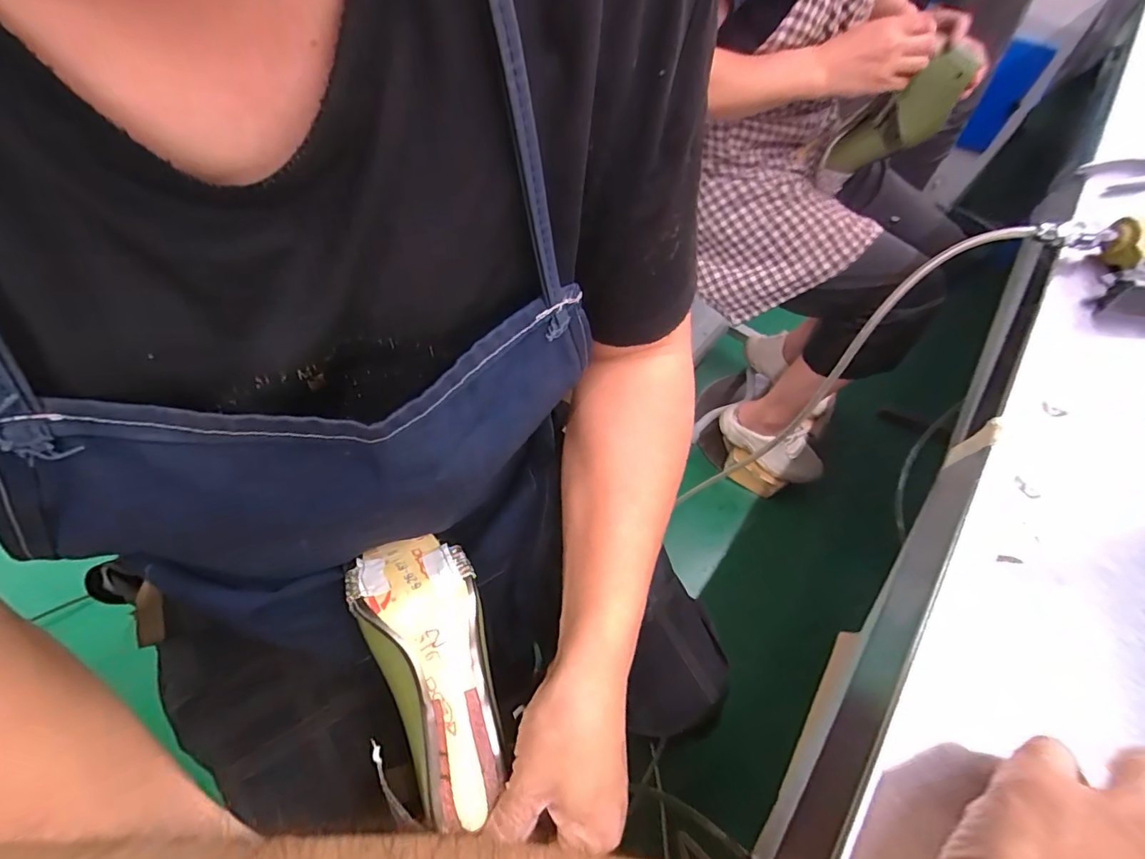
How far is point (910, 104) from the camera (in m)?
0.676
